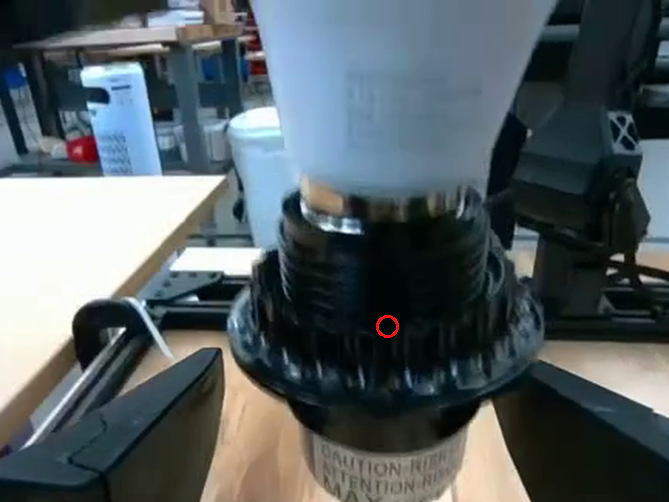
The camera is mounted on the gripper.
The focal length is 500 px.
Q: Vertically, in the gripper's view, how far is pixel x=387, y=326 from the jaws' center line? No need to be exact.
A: 24 mm up
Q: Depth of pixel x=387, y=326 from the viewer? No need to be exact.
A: 73 mm
